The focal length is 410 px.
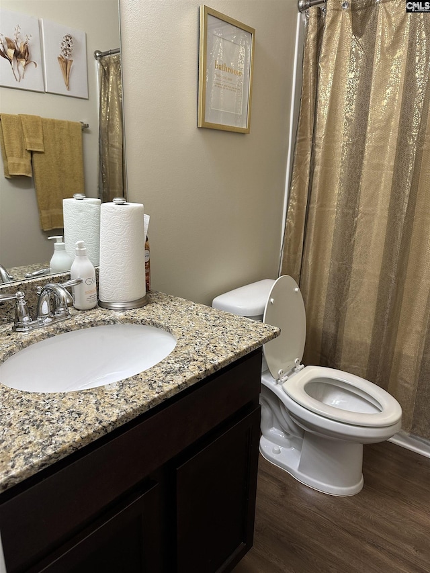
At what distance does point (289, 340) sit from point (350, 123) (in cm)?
102

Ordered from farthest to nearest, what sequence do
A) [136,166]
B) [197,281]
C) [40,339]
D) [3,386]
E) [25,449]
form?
1. [197,281]
2. [136,166]
3. [40,339]
4. [3,386]
5. [25,449]

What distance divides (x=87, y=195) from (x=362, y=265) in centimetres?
129

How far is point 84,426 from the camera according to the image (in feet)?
2.26

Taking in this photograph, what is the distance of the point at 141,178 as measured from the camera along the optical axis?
143 centimetres

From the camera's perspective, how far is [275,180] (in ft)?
6.81

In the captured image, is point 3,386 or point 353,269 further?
point 353,269

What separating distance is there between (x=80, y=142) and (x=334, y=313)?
143cm

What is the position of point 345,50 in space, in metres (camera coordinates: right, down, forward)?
(0.57, -1.04, 1.80)

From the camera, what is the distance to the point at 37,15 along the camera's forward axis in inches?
41.6

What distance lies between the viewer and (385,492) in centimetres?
173

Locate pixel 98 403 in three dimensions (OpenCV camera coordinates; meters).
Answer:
(-0.22, 0.22, 0.76)

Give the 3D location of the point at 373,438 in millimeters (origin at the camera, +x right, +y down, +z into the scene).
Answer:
(586, 565, 1514)

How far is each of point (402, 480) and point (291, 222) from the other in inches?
50.9

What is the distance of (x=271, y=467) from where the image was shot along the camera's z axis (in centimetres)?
186

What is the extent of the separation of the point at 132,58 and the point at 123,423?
1139 millimetres

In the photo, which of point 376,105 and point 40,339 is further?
point 376,105

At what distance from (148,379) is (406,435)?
5.48 feet

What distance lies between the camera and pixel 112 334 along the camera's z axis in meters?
1.17

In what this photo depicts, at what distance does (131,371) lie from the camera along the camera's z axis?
1.13 metres

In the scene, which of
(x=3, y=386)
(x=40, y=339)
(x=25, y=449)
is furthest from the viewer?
(x=40, y=339)

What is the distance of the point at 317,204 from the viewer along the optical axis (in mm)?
2004
